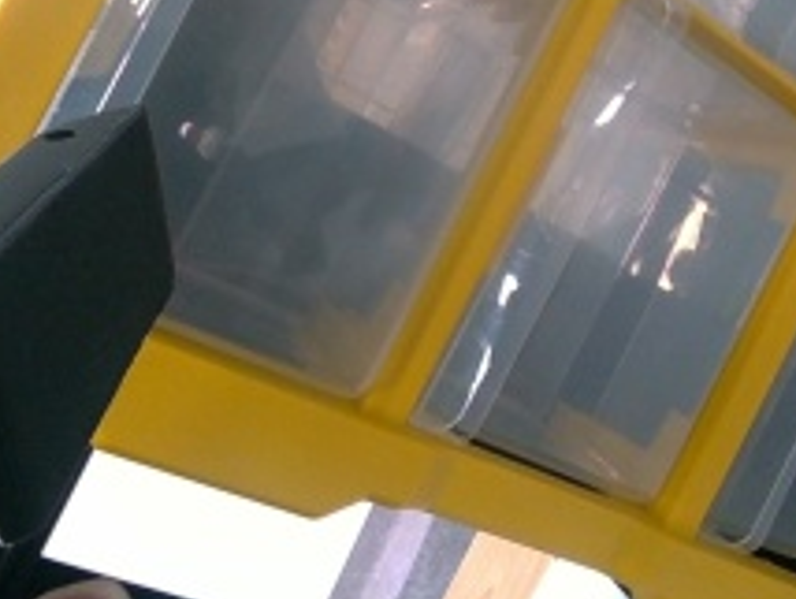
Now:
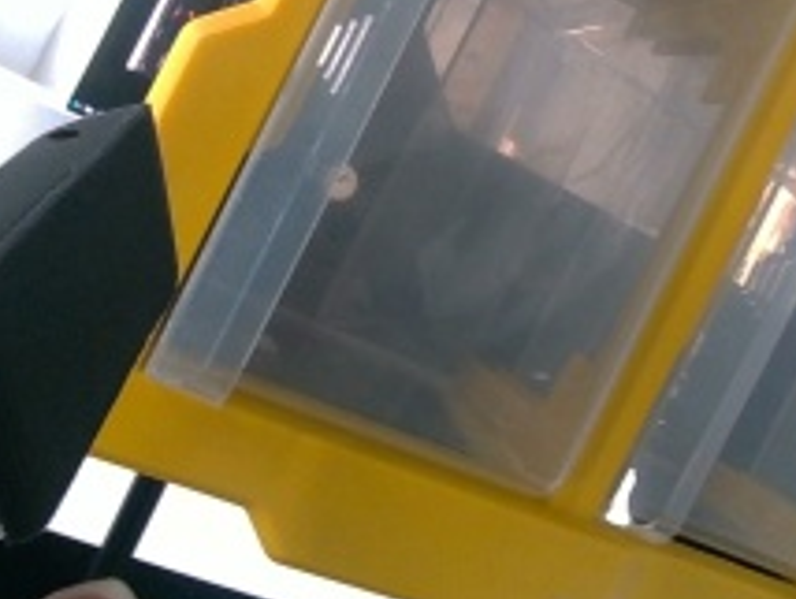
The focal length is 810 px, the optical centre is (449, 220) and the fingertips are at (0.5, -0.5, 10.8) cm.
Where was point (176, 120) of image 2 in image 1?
out of view
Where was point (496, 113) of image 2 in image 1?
[334, 65]
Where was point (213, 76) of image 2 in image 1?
[33, 4]
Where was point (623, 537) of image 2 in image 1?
[429, 439]
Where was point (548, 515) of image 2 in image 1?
[359, 415]
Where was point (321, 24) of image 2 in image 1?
out of view
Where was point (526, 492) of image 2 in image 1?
[337, 394]
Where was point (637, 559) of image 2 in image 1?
[444, 460]
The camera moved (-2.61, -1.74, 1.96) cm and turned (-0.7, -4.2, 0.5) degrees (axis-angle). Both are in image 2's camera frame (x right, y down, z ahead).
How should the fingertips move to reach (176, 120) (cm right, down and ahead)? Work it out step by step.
Match in image 1: out of view, so can't triangulate
Depth by eye ≈ 12.5 cm
Right of the camera = (x - centre x) · depth / focal length = (176 - 449) · 12.5 / 810 = -4.2 cm
Down from the camera = (y - centre y) · depth / focal length = (120 - 220) · 12.5 / 810 = -1.5 cm
From the fingertips = (right, down, depth) - fingertips = (-4.2, -1.5, 12.5) - (0.5, -0.5, 10.8) = (-4.7, -1.0, 1.7) cm
Would closing now pinch that exact spot? no
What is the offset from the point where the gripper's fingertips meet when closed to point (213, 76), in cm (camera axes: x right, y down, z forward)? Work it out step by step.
Match in image 1: (33, 4)
Lens distortion: small
Without the rotation = (33, 4) rotated by (0.7, 4.2, -0.5) degrees = (102, 4)
Shift in x = 102 - 213 = -111 px
Pixels from centre = 102 - 449 = -347 px
Depth = (focal length · move right - pixels from centre · move ahead) / shift = (810 · (-2.61) - (-347) · 1.96) / (-111) = (-2114.1 - (-680.12)) / (-111) = -1433.98 / (-111) = 12.9 cm
Right of the camera = (x - centre x) · depth / focal length = (213 - 449) · 12.9 / 810 = -3.8 cm
Down from the camera = (y - centre y) · depth / focal length = (76 - 220) · 12.9 / 810 = -2.3 cm
From the fingertips = (right, down, depth) - fingertips = (-3.8, -2.3, 12.9) - (0.5, -0.5, 10.8) = (-4.3, -1.8, 2.1) cm
Would closing now pinch that exact spot? no
